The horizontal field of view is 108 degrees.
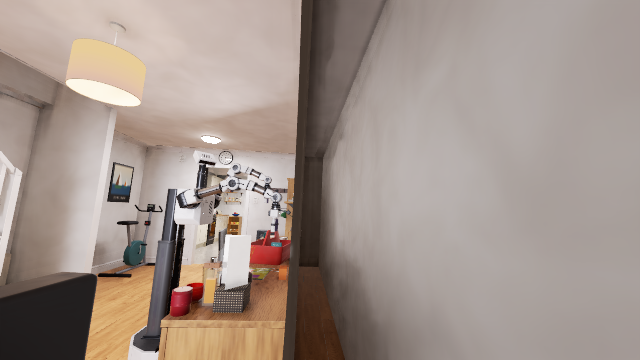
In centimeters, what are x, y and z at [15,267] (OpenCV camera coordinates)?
(-353.5, 101.6, 272.5)

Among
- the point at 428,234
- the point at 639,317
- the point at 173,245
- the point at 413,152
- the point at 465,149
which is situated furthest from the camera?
the point at 173,245

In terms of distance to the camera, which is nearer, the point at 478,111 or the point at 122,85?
the point at 478,111

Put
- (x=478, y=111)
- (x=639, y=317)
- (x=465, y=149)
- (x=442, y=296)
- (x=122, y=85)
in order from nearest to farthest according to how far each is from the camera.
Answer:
(x=639, y=317), (x=478, y=111), (x=465, y=149), (x=442, y=296), (x=122, y=85)

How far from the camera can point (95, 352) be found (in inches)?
74.19

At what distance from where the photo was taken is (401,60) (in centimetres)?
108.0

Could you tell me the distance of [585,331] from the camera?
34.1 cm

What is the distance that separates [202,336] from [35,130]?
4030 millimetres

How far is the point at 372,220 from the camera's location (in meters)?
1.39

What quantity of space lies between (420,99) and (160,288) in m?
2.06

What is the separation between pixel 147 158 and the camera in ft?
16.32

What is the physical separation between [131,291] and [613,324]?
4.36 m

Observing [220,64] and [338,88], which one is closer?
[220,64]

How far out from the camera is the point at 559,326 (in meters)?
0.38

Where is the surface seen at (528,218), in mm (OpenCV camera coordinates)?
(387, 71, 435)

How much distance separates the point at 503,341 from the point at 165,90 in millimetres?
3175

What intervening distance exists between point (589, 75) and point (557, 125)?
7.8cm

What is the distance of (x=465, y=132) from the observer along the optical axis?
0.62m

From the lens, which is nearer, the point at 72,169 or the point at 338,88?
the point at 338,88

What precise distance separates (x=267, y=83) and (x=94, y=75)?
1266 mm

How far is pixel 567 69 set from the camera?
383 mm

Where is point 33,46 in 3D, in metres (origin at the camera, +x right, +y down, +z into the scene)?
(-2.316, -1.079, 1.897)

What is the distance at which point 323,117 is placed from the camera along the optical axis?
307.9 cm
